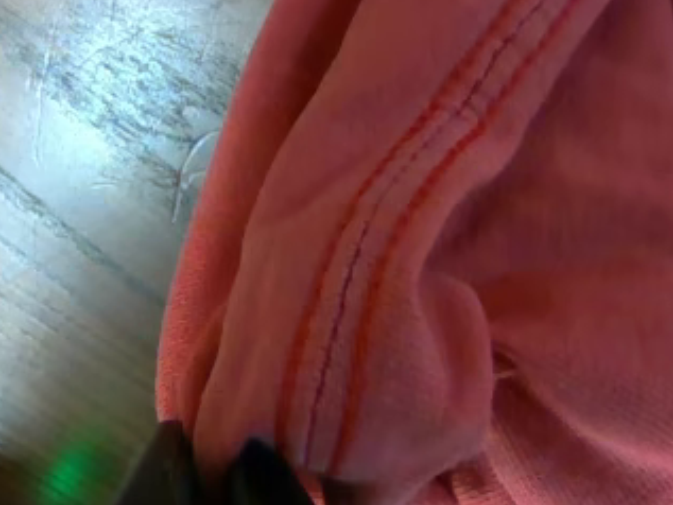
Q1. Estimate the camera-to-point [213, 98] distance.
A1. 0.147 m

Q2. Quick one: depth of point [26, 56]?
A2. 0.141 m

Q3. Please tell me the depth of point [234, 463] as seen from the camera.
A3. 0.079 m

